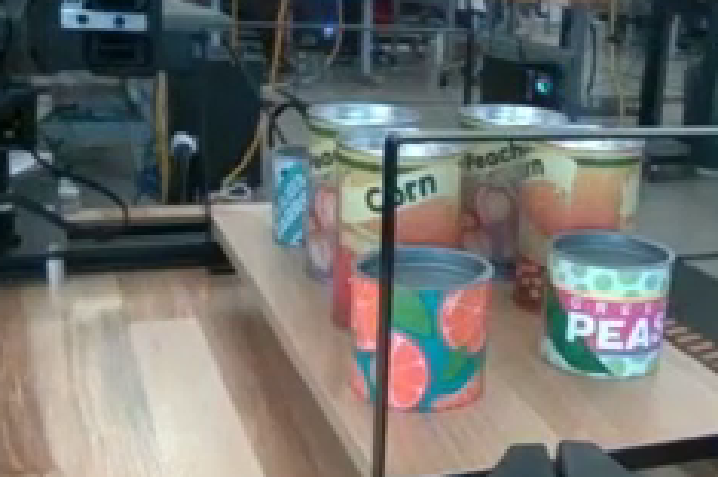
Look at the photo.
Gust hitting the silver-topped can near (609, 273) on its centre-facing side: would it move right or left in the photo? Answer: Right.
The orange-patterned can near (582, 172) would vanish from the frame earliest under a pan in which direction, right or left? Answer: Left.
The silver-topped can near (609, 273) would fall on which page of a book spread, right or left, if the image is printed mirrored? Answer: Left.
